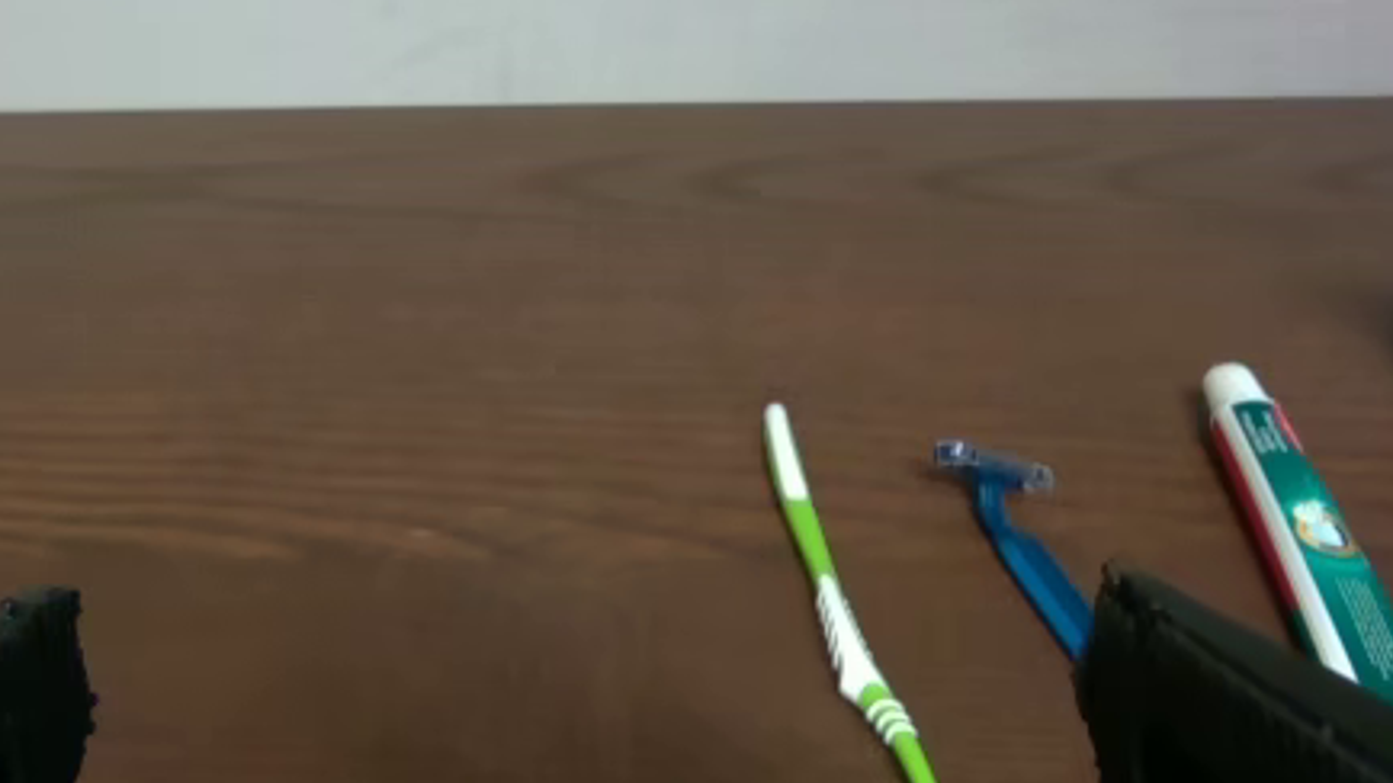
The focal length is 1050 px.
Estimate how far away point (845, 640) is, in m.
0.28
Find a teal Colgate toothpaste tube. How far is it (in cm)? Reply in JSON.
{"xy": [1359, 636], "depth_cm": 27.0}
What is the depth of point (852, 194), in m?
0.52
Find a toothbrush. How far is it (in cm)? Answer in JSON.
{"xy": [865, 691], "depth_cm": 26.8}
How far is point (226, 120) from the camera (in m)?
0.62
